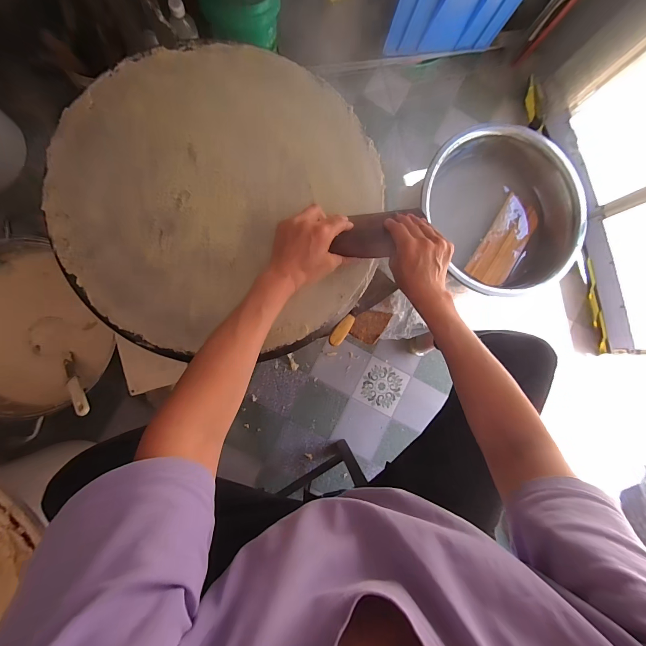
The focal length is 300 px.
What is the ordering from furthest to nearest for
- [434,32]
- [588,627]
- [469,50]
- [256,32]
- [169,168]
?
[469,50]
[434,32]
[256,32]
[169,168]
[588,627]

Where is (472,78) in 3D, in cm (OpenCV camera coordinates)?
(51.0, -83.2, 102.3)

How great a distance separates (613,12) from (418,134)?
1.609ft

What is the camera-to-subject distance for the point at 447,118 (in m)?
0.96

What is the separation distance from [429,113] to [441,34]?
18.5 cm

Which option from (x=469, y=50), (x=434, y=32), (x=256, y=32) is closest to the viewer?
(x=256, y=32)

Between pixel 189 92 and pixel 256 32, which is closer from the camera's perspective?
pixel 189 92

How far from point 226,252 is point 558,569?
0.47 m

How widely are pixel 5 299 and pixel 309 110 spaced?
2.497ft

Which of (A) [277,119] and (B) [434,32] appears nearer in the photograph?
(A) [277,119]

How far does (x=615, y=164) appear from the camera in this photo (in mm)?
883

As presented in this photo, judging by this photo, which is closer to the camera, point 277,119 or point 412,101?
point 277,119

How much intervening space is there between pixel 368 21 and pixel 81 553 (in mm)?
1219

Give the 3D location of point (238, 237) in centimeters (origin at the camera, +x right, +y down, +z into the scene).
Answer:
(-12.4, -12.6, 44.3)

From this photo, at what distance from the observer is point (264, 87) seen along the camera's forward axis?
0.46 metres

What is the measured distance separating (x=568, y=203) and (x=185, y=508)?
79.0cm

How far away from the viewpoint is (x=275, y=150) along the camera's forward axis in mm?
456

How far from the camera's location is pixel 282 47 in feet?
2.98

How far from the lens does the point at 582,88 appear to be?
84.6 cm

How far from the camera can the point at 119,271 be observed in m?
0.42

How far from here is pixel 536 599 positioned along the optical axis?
17.9 centimetres

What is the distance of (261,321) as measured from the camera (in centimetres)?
34.7

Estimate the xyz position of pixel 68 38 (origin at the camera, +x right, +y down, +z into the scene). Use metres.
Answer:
(-0.570, -0.639, 0.682)
